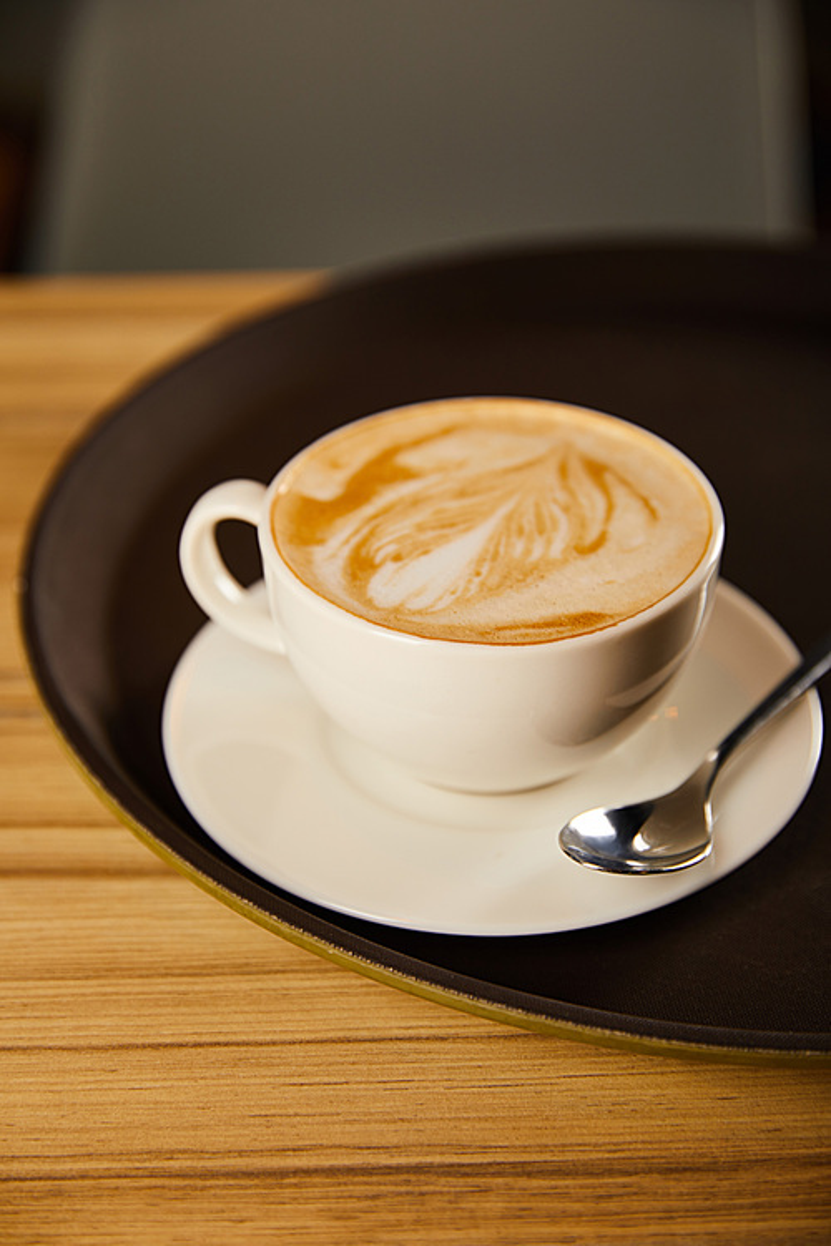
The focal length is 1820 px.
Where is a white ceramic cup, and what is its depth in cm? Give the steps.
Position in the image: (454, 676)
Edges: (195, 597), (658, 701)
Apparent size = √((658 − 195)² + (701 − 597)²) = 475 px
Real size ≈ 10.2 cm
Depth = focal length × real size ÷ apparent size = 1820 × 10.2 ÷ 475 = 39.1 cm
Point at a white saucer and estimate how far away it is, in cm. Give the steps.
Position in the image: (472, 838)
Edges: (183, 798), (811, 778)
Apparent size = √((811 − 183)² + (798 − 778)²) = 628 px
Real size ≈ 14.3 cm
Depth = focal length × real size ÷ apparent size = 1820 × 14.3 ÷ 628 = 41.4 cm
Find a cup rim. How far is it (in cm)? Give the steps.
Position in the image: (501, 647)
Edges: (261, 544), (723, 547)
Apparent size = √((723 − 261)² + (547 − 544)²) = 462 px
Real size ≈ 9.9 cm
Depth = focal length × real size ÷ apparent size = 1820 × 9.9 ÷ 462 = 39.0 cm
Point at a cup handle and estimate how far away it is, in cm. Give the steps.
Position in the image: (216, 570)
Edges: (211, 489), (241, 638)
Apparent size = √((241 − 211)² + (638 − 489)²) = 152 px
Real size ≈ 3.7 cm
Depth = focal length × real size ÷ apparent size = 1820 × 3.7 ÷ 152 = 44.3 cm
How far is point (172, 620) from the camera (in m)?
0.49
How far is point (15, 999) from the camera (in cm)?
38.8
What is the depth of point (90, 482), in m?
0.53
